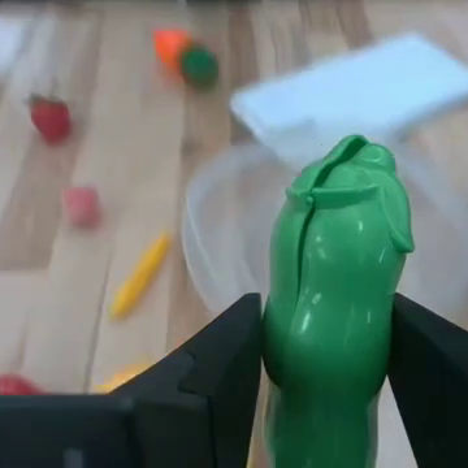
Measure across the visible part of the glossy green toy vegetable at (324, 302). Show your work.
True span ≈ 2.5 cm
Edges: (270, 297), (390, 309)
Span in the image = √((390 − 270)² + (309 − 297)²) = 121 px
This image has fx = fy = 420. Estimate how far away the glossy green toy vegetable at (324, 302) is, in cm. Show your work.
Distance = focal length × true span / span in the image = 420 × 2.5 / 121 = 8.7 cm
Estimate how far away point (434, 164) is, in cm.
36.1
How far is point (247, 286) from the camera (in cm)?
27.2
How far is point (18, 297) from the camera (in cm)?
28.3
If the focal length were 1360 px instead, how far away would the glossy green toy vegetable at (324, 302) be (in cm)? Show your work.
Distance = focal length × true span / span in the image = 1360 × 2.5 / 121 = 28.1 cm
